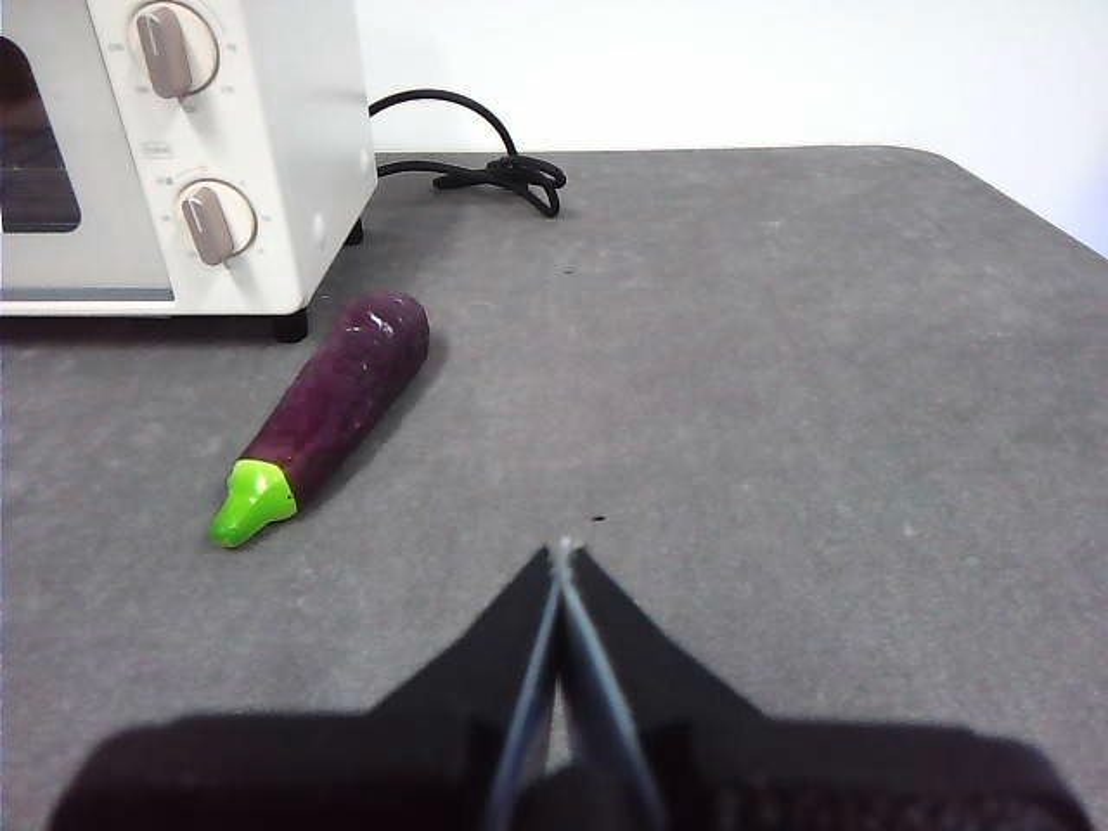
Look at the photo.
Width of the eggplant greater than 5cm?

no

Along the viewing direction, how far away is the eggplant? [cm] Roughly is fine.

33cm or so.

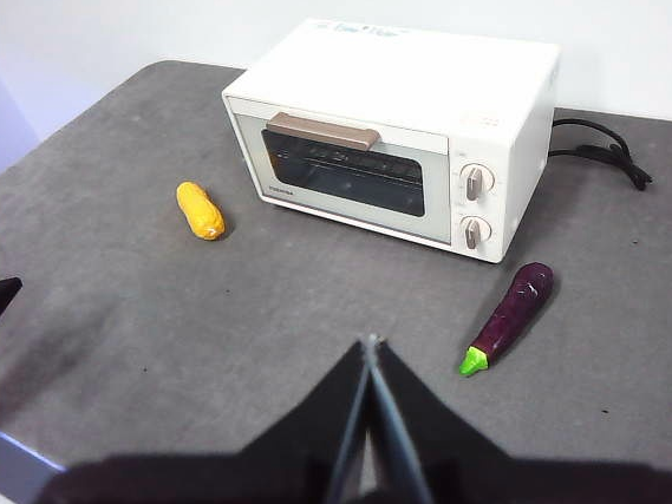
Width of the oven greater than 50cm?

no

Along the viewing direction, how far away is the oven? [cm] Roughly is fine.

57cm or so.

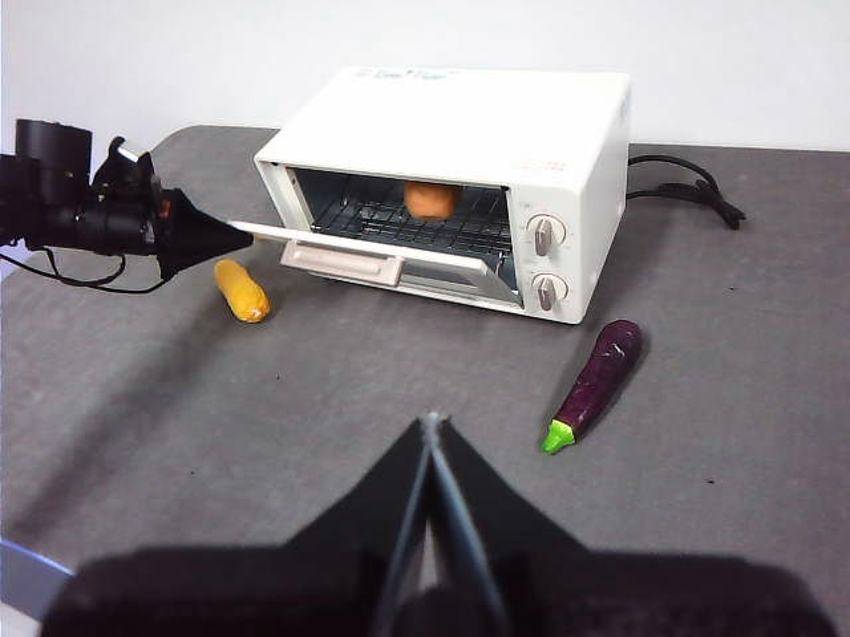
Width of the purple eggplant greater than 2.5cm?

yes

Along the viewing direction, how far away is the cream oven? [cm] Roughly is fine.

63cm or so.

